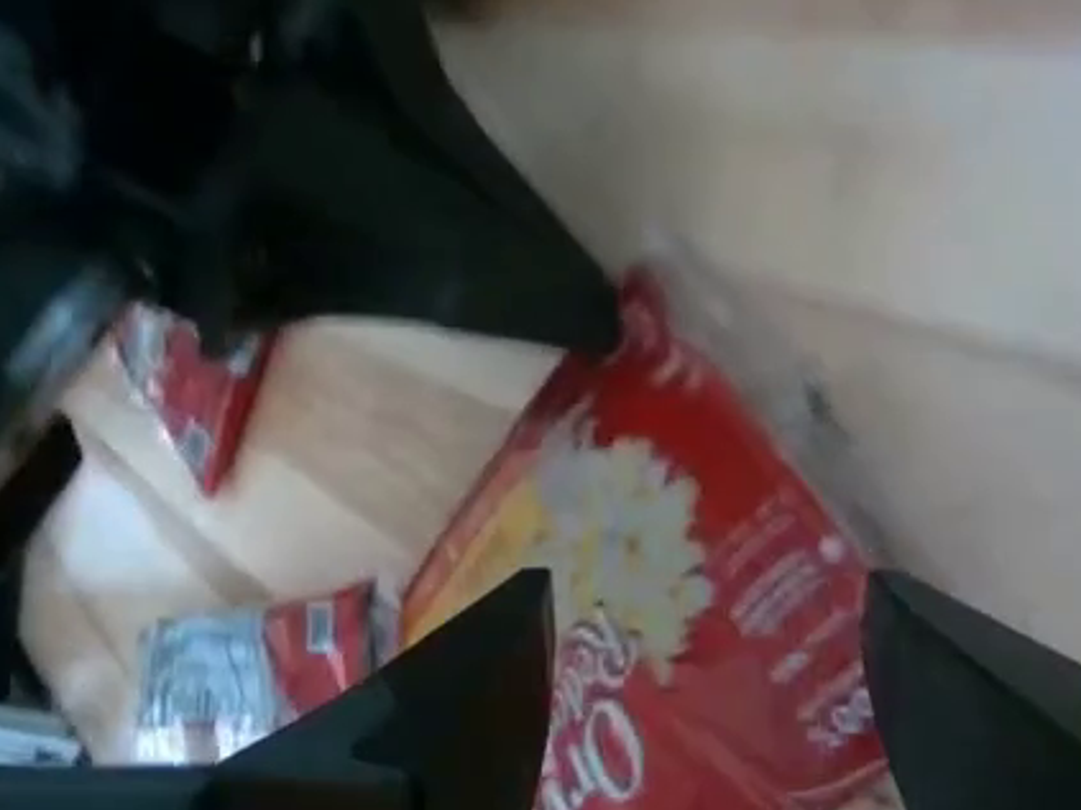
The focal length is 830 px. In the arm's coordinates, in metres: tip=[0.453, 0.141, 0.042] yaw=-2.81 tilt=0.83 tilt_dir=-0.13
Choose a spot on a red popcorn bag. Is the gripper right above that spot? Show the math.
Red popcorn bag: at (200, 392)
Where the gripper would land: (896, 563)
Gap right in the picture ≈ -0.281 m
Gap up in the picture ≈ 0.041 m
Picture right, in the arm's axes = (cos(yaw), sin(yaw)) = (cos(-2.81), sin(-2.81)) = (-0.946, -0.326)
Picture up, in the arm's axes = (-sin(yaw), cos(yaw)) = (0.326, -0.946)
Move = gap right × picture right + gap up × picture up = -0.281 × (-0.946, -0.326) + 0.041 × (0.326, -0.946) = (0.279, 0.053) m
New position = tip + move = (0.453, 0.141) + (0.279, 0.053) = (0.732, 0.194) m
Distance to move = √(0.279² + 0.053²) = 0.284 m
Lined up (within 0.02 m)? 0.284 ≥ 0.02, so no
